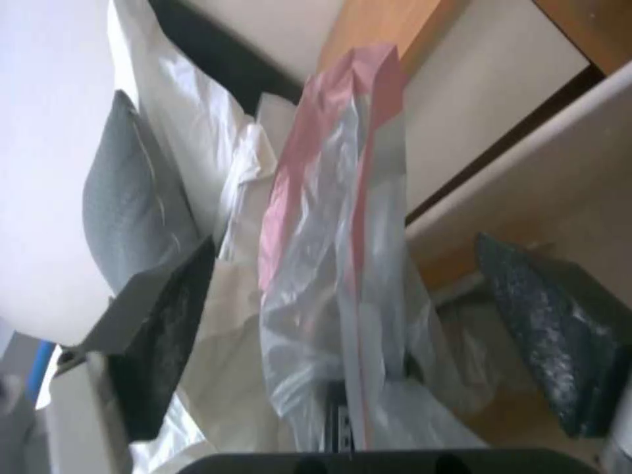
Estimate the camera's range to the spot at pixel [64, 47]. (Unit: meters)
0.814
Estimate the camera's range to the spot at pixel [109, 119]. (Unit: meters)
0.637
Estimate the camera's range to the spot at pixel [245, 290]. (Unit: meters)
0.466
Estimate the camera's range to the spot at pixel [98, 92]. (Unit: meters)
0.899
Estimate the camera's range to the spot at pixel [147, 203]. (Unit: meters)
0.621
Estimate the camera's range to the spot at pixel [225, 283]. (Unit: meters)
0.452
